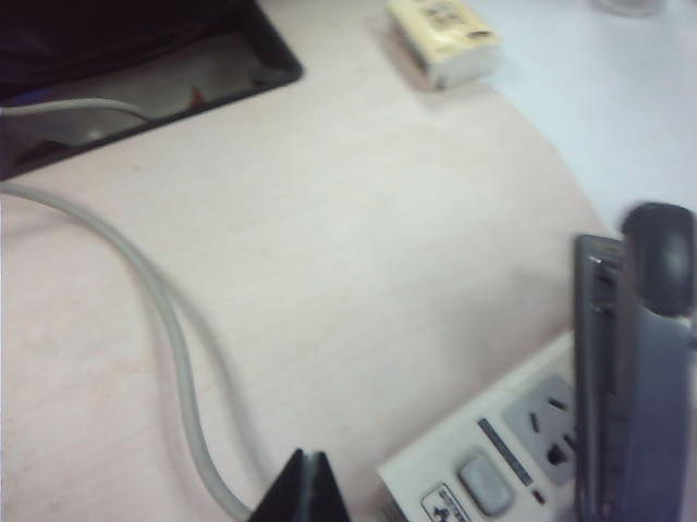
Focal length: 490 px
The up/down move of the end effector in its own frame that lines it up with the cream block at (444, 38) is 49 mm up.
Along where the gripper points, the separation between its tips and the button at (486, 485) is 63 mm.
The TCP must translate sideways to align with the button at (486, 485), by 59 mm right.
The left/right displacement of the cream block at (444, 38) relative to the tool tip is 66 mm right.
To be aimed dead at the button at (486, 485), I should move in my camera view down.
